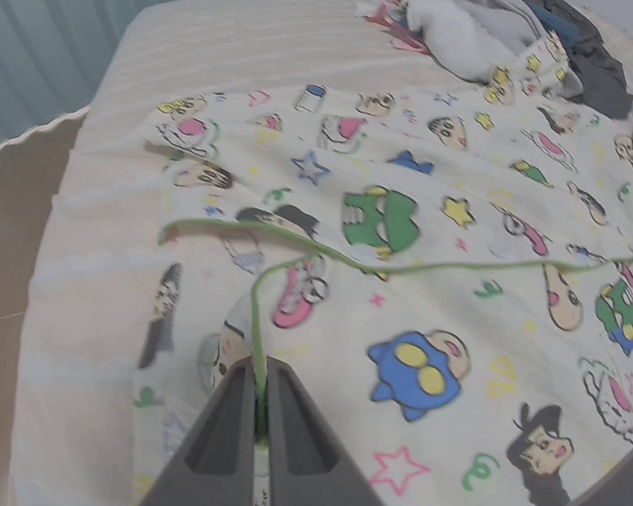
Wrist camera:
depth at the spot at pixel [237, 222]	155mm
the spot at pixel [461, 226] depth	165mm
camera proximity the spot at pixel [353, 251] vs the spot at pixel [445, 402]	the spot at pixel [445, 402]
foreground pick, the spot at pixel [432, 352] vs the spot at pixel [54, 163]	the spot at pixel [432, 352]
estimated 3D distance, the spot at pixel [432, 352] to the spot at pixel [353, 251]	68mm
